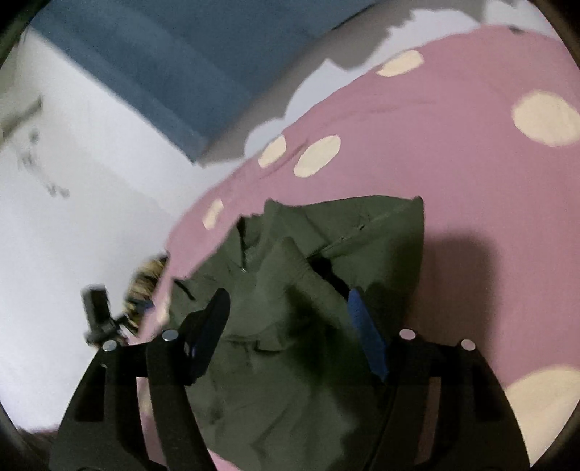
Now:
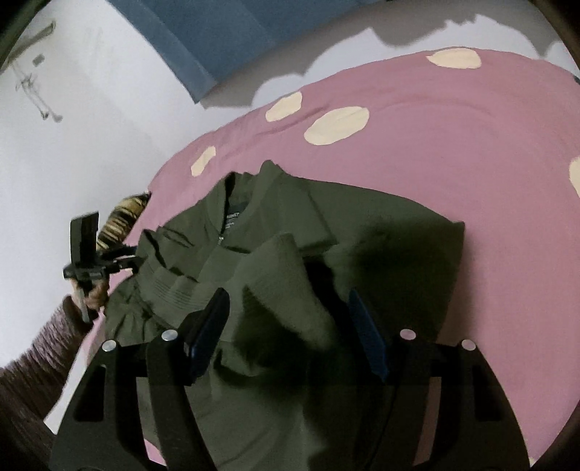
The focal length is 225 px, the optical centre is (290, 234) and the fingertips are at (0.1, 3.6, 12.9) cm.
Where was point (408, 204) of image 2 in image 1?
[379, 199]
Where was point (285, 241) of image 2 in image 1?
[288, 242]
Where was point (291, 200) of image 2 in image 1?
[293, 224]
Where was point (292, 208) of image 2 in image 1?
[295, 230]
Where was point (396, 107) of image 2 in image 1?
[361, 126]
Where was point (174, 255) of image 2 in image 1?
[205, 294]
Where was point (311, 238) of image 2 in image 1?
[312, 247]
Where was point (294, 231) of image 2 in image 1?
[295, 237]
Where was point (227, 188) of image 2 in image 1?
[239, 231]
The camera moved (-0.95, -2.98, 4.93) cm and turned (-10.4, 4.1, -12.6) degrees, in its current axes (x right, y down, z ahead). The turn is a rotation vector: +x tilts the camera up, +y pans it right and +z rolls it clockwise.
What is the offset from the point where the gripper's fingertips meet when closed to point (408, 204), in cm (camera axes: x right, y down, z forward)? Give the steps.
Match in image 1: (379, 199)
Lens distortion: too large to triangulate
Estimated depth ≈ 15.0 cm
Right of the camera ≈ 8.8 cm
Down from the camera ≈ -2.3 cm
From the fingertips = (right, down, depth) - fingertips = (8.8, -2.3, 15.0) - (0.1, 3.6, 12.9) = (8.7, -5.9, 2.1) cm
Is that point where the fingertips would close? no
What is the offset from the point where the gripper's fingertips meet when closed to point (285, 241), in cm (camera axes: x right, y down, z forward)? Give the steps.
Match in image 1: (288, 242)
Lens distortion: small
With the camera's turn undone = (288, 242) rotated by (10.4, -4.1, 12.6) degrees = (275, 199)
Shift in y = 199 - 241 = -42 px
Pixels from centre = 199 - 234 = -35 px
Depth = (focal length · move down - pixels from centre · move ahead) / shift = (225 · (-2.98) - (-35) · 4.93) / (-42) = (-670.5 - (-172.55)) / (-42) = -497.95 / (-42) = 11.9 cm
Right of the camera = (x - centre x) · depth / focal length = (285 - 290) · 11.9 / 225 = -0.3 cm
Down from the camera = (y - centre y) · depth / focal length = (241 - 234) · 11.9 / 225 = 0.4 cm
From the fingertips = (right, down, depth) - fingertips = (-0.3, 0.4, 11.9) - (0.1, 3.6, 12.9) = (-0.4, -3.2, -1.0) cm
Is that point where the fingertips would close? no
